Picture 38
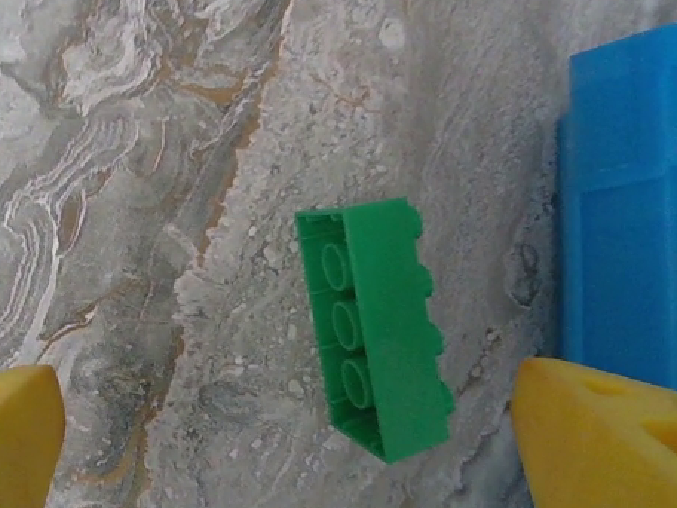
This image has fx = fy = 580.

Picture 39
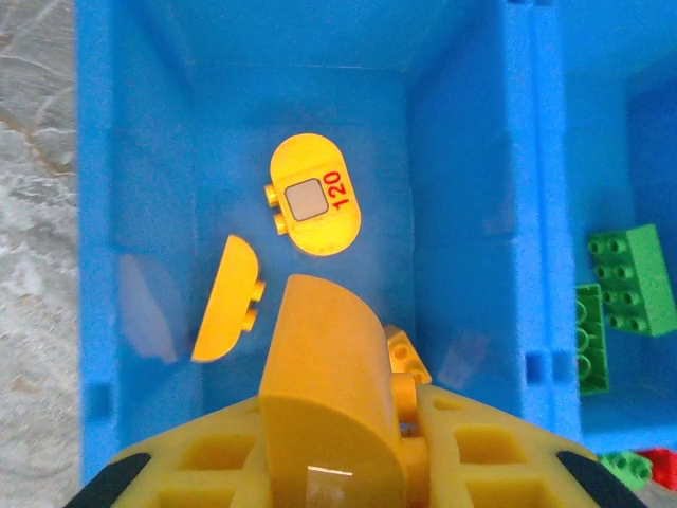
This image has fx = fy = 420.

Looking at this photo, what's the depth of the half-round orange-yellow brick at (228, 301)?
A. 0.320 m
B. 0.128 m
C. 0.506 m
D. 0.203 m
D
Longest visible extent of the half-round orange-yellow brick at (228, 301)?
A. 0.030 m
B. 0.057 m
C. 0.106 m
B
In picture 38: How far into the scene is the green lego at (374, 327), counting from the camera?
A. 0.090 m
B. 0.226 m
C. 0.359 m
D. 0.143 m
D
